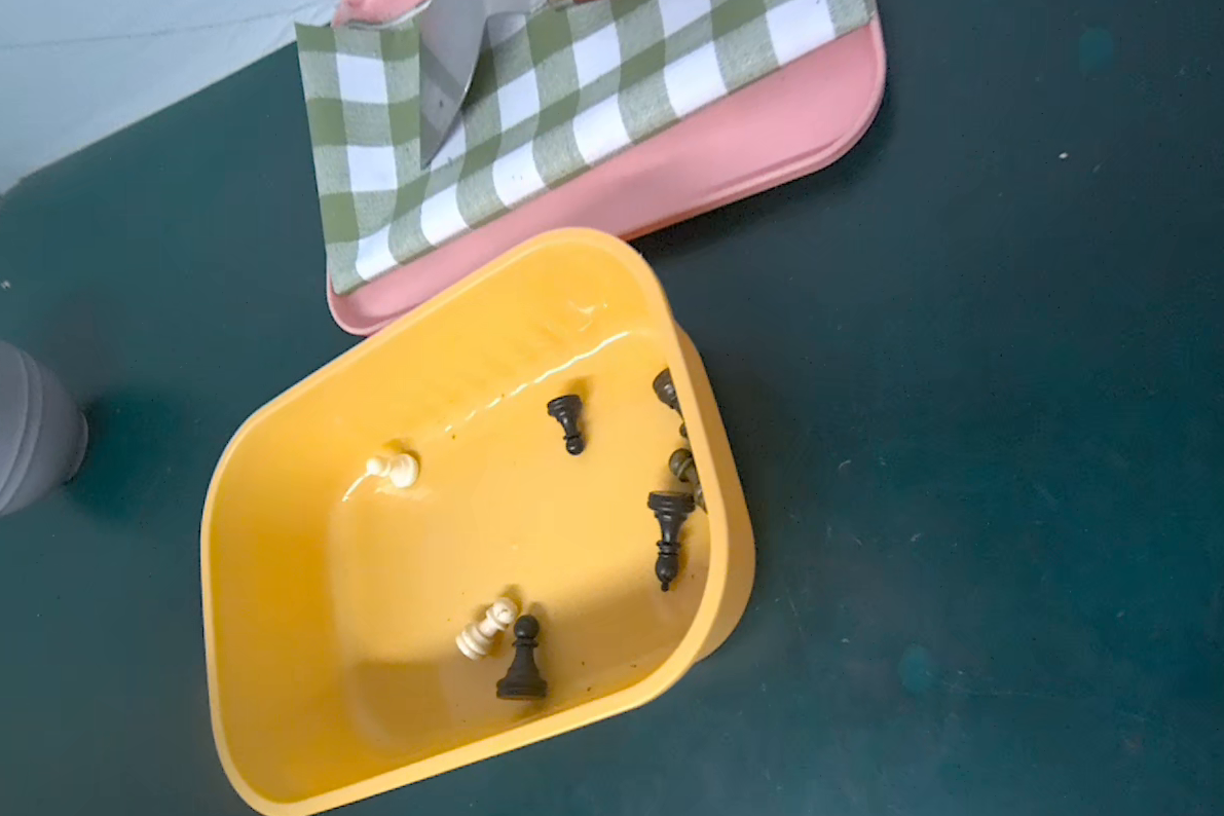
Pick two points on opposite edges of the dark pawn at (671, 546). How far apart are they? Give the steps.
True span ≈ 3.5 cm
Opposite edges: (671, 493), (671, 584)
Apparent span = 584 − 493 = 91 px
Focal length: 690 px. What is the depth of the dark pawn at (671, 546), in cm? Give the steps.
Distance = focal length × true span ÷ apparent span = 690 × 3.5 ÷ 91 = 26.5 cm
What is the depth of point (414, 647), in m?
0.34
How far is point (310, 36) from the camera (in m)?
0.39
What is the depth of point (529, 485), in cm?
32.7
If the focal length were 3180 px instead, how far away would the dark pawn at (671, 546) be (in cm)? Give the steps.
Distance = focal length × true span ÷ apparent span = 3180 × 3.5 ÷ 91 = 122.3 cm
